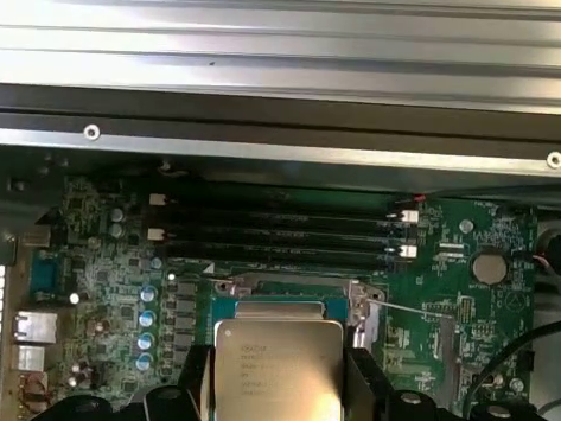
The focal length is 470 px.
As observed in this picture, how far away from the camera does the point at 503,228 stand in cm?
30.0

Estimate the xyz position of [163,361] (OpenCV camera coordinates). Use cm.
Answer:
(-7.3, 9.4, 28.2)

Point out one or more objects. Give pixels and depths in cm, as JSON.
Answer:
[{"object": "cpu", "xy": [278, 384], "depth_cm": 14.0}]

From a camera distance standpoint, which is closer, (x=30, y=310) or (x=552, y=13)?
(x=30, y=310)

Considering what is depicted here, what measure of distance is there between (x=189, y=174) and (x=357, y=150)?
0.164 metres

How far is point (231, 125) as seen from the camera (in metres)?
0.140

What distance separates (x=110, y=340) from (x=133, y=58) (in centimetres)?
18.7

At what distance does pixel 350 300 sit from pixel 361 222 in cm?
4.8

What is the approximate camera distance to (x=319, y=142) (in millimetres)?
142

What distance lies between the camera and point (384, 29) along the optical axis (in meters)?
0.324

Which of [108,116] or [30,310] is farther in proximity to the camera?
[30,310]

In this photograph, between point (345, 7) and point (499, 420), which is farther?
point (345, 7)

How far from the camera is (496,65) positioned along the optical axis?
0.324 metres

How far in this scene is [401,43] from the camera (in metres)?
0.323

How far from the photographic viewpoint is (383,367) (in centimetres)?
29.0

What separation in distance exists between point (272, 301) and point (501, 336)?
0.676 ft

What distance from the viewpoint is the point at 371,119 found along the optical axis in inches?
5.58

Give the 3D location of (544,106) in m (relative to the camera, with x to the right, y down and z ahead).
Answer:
(0.173, -0.068, 0.321)
